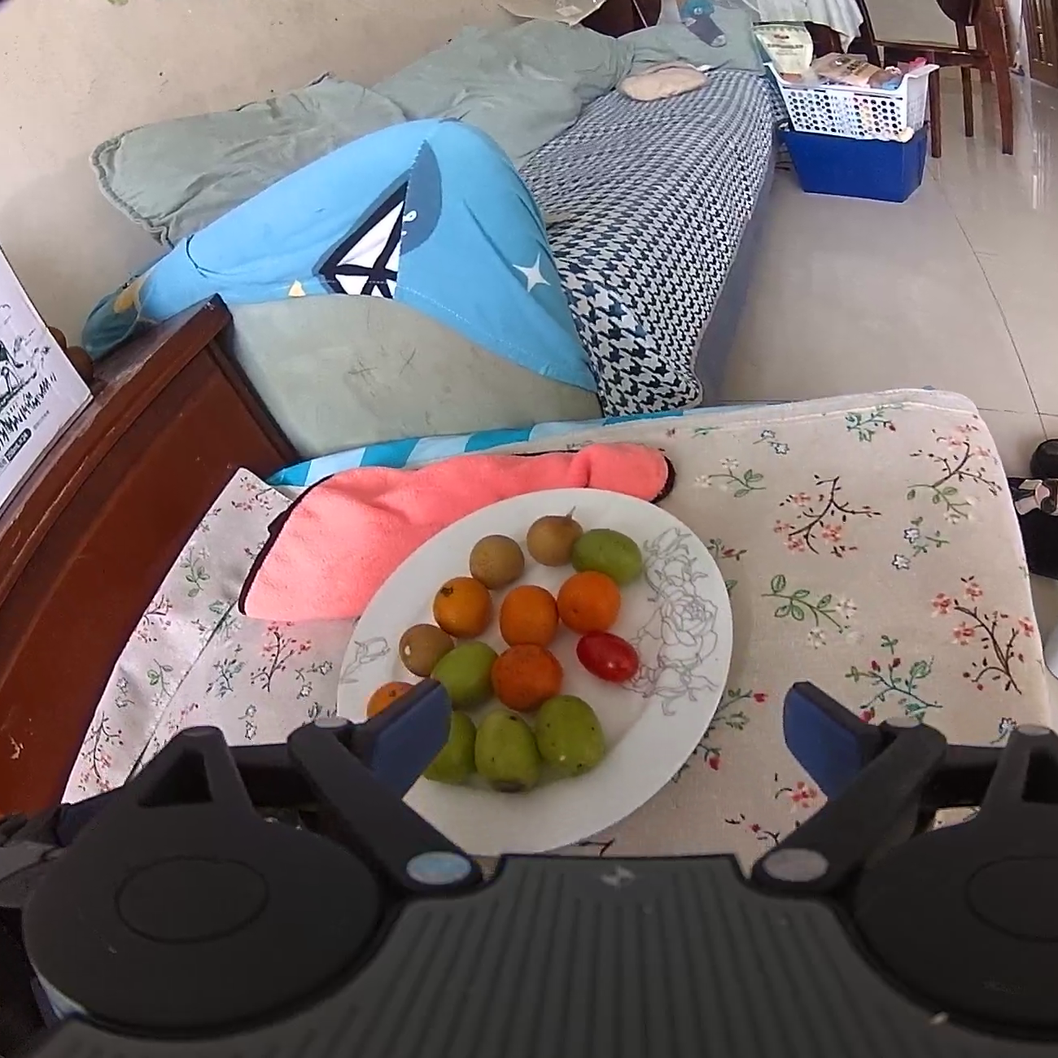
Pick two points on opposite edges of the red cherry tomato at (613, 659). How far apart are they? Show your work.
Real span ≈ 3.0 cm
Edges: (578, 642), (637, 671)
Span in the image = √((637 - 578)² + (671 - 642)²) = 66 px
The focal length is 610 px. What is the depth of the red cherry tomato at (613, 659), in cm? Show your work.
Depth = focal length · real span / span in the image = 610 · 3.0 / 66 = 27.7 cm
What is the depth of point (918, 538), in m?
0.282
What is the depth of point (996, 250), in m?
1.064
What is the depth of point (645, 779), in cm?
22.7
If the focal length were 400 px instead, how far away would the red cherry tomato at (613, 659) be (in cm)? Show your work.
Depth = focal length · real span / span in the image = 400 · 3.0 / 66 = 18.2 cm
